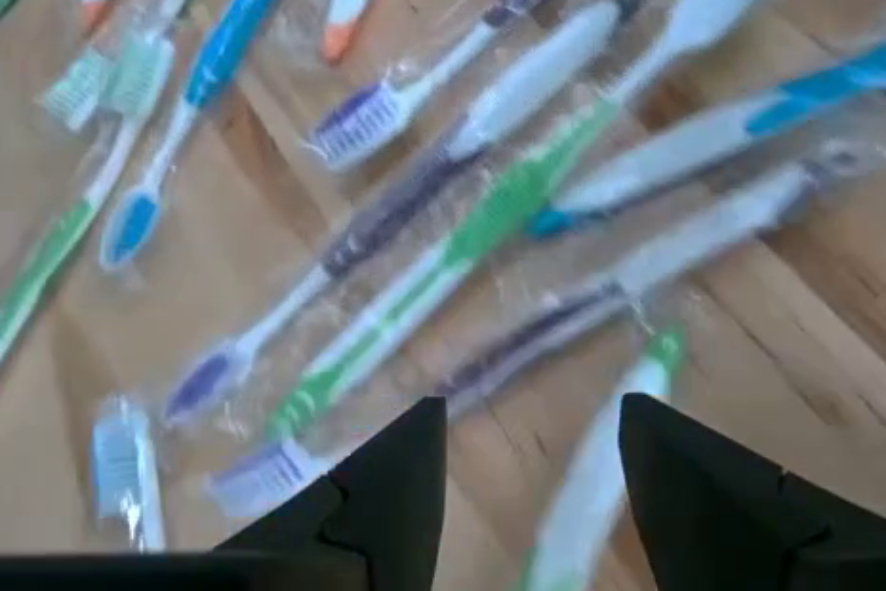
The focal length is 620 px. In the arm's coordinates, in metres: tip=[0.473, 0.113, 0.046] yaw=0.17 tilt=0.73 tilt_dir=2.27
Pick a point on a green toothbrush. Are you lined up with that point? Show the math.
Green toothbrush: pixel (572, 492)
Going straight down, the gripper lands at: (604, 428)
Offset right in the image ≈ -0.009 m
Offset up in the image ≈ -0.015 m
Image right, in the arm's axes = (cos(yaw), sin(yaw)) = (cos(0.17), sin(0.17)) = (0.986, 0.169)
Image up, in the arm's axes = (-sin(yaw), cos(yaw)) = (-0.169, 0.986)
Move = offset right · image right + offset up · image up = -0.009 · (0.986, 0.169) + (-0.015) · (-0.169, 0.986) = (-0.006, -0.016) m
New position = tip + move = (0.473, 0.113) + (-0.006, -0.016) = (0.467, 0.097) m
Distance to move = √((-0.006)² + (-0.016)²) = 0.017 m
Lined up (within 0.02 m)? 0.017 < 0.02, so yes
